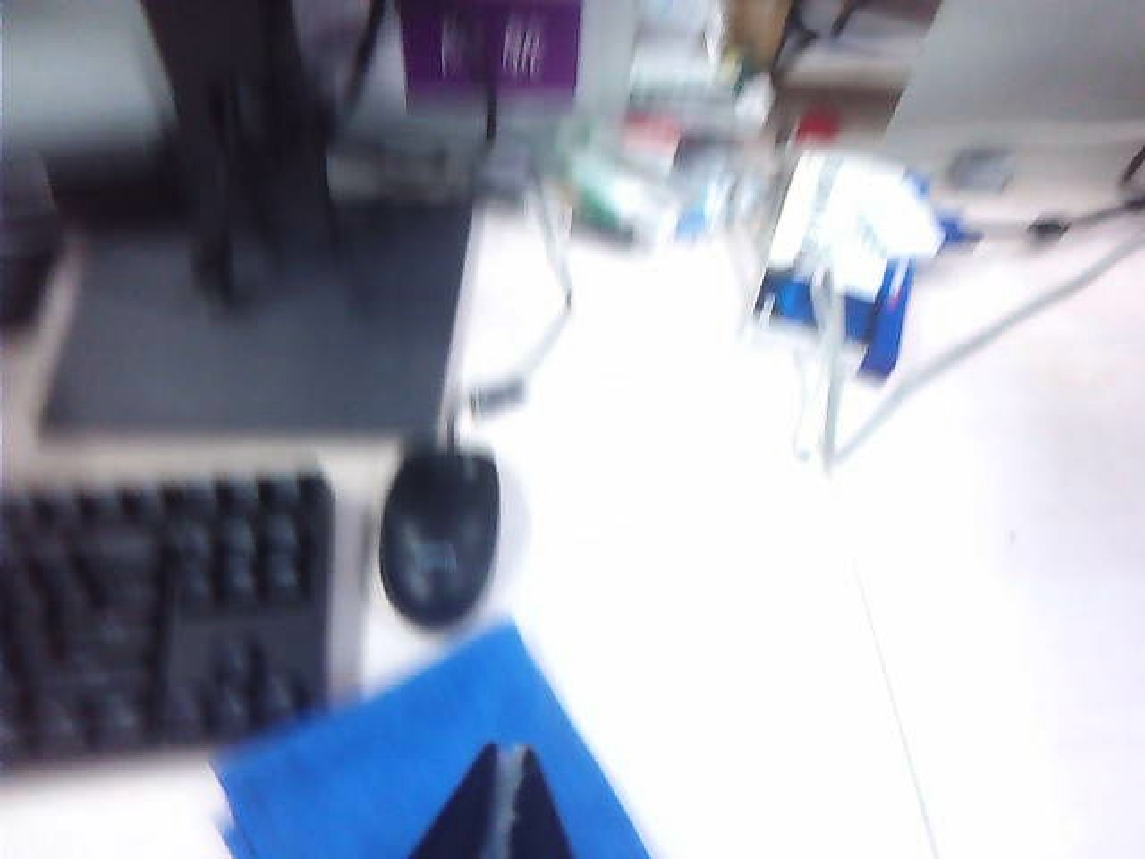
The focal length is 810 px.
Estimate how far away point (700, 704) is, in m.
0.40
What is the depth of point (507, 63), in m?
0.51
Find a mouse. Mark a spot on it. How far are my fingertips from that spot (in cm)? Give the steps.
Where the fingertips would meet: pixel (508, 757), depth ~ 9.5 cm
Mouse: pixel (441, 532), depth ~ 40.5 cm
Ahead = object depth - fingertip depth = 40.5 - 9.5 = 31.0 cm
Right of the fingertips ~ -6.4 cm
Down from the fingertips ~ 1.2 cm
Distance = sqrt(ahead**2 + right**2 + down**2) = sqrt(31.0**2 + (-6.4)**2 + 1.2**2) = 31.7 cm
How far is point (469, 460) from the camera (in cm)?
44.0
